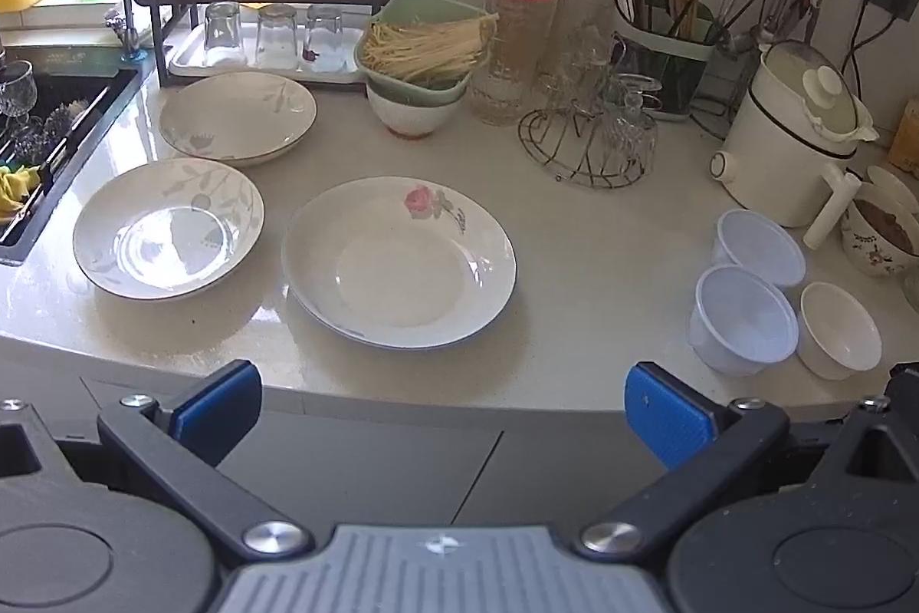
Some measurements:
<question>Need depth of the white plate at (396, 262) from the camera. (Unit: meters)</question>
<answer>Approx. 0.526 meters</answer>
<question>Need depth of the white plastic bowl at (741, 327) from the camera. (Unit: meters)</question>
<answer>Approx. 0.524 meters</answer>
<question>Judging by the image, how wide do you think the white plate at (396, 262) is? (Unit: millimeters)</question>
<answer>Approx. 202 millimeters</answer>
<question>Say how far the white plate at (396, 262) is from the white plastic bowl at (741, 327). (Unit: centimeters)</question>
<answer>Approx. 35.1 centimeters</answer>
